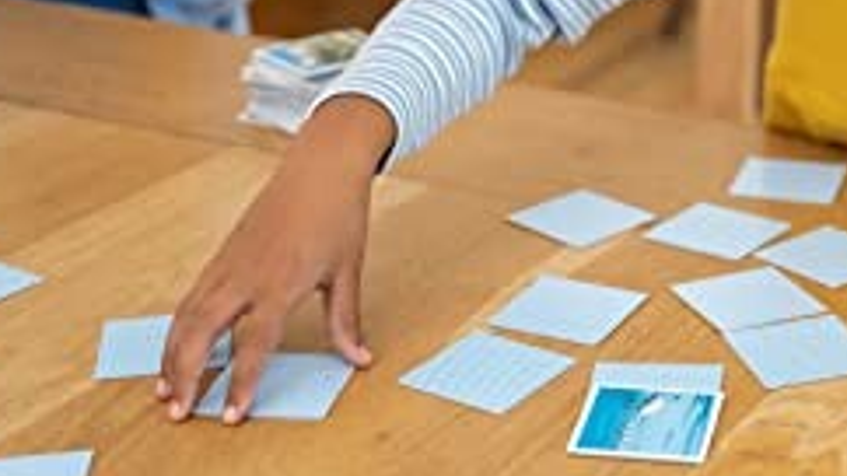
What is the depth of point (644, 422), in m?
0.985
